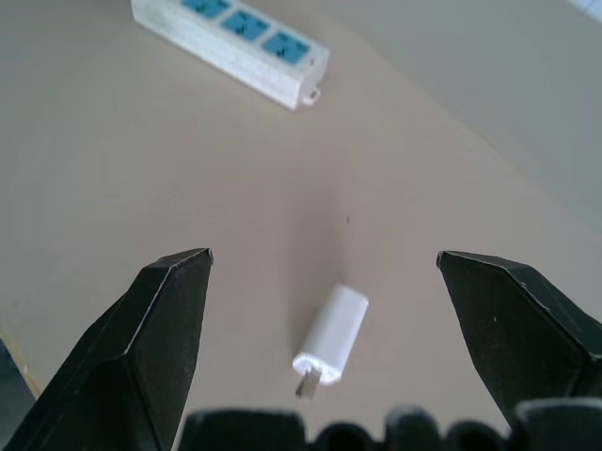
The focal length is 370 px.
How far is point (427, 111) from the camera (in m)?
0.382
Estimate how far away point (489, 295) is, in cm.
7.8
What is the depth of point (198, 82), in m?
0.319
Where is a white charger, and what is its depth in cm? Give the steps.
Position in the image: (321, 361)
Opposite edges: (301, 396), (359, 293)
Size in the image = sqrt((359 - 301)**2 + (396 - 293)**2) = 118 px
Real size ~ 7.0 cm
Distance = focal length * real size / size in the image = 370 * 7.0 / 118 = 21.9 cm
